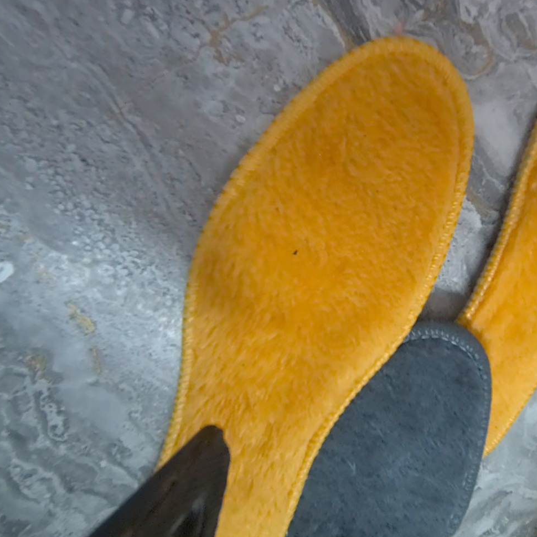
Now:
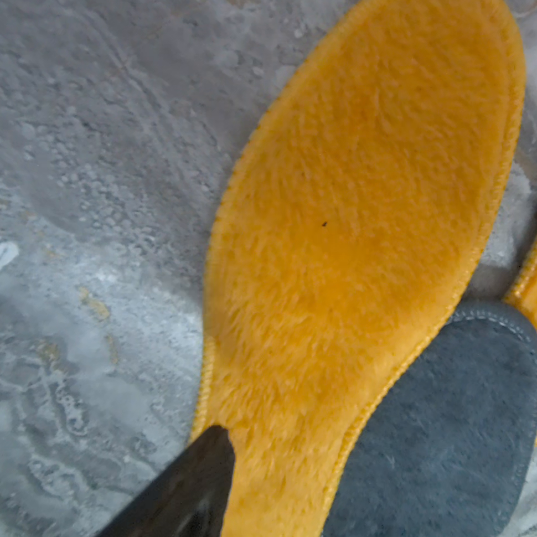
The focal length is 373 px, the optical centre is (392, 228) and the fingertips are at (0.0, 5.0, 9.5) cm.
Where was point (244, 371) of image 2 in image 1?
[218, 382]
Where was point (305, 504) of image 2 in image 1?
[271, 506]
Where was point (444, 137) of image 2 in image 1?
[403, 180]
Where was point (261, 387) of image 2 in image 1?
[233, 397]
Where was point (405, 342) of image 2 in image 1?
[366, 358]
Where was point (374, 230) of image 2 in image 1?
[339, 258]
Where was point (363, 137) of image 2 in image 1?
[332, 178]
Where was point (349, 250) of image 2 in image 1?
[316, 275]
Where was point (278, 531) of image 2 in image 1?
[244, 532]
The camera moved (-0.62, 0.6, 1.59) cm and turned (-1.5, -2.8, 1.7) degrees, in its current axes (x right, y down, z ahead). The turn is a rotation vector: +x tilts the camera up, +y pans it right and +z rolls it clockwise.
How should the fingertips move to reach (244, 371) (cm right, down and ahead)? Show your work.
In image 1: (218, 382)
Lens distortion: small
Corrected for the turn = (218, 382) rotated by (1.5, 2.8, -1.7) degrees = (246, 372)
Shift in x = 246 - 244 = 2 px, too small to triangulate
Depth by eye: about 11.6 cm
Right of the camera: about -4.6 cm
Down from the camera: about 4.2 cm
From the fingertips = (right, down, depth) - fingertips = (-4.6, 4.2, 11.6) - (0.0, 5.0, 9.5) = (-4.6, -0.8, 2.1) cm
Between the fingers? no
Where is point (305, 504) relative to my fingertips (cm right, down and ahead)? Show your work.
In image 1: (271, 506)
Lens distortion: small
Corrected for the turn = (271, 506) rotated by (1.5, 2.8, -1.7) degrees = (301, 490)
Shift in y = 490 - 504 = -14 px
Pixels from centre = 490 - 228 = 262 px
Depth = (focal length * move down - pixels from centre * move ahead) / shift = (373 * 0.6 - 262 * 1.59) / (-14) = (223.8 - 416.58) / (-14) = -192.78 / (-14) = 13.8 cm
Right of the camera: about -3.2 cm
Down from the camera: about 9.6 cm
From the fingertips = (right, down, depth) - fingertips = (-3.2, 9.6, 13.8) - (0.0, 5.0, 9.5) = (-3.2, 4.6, 4.3) cm
Between the fingers? no
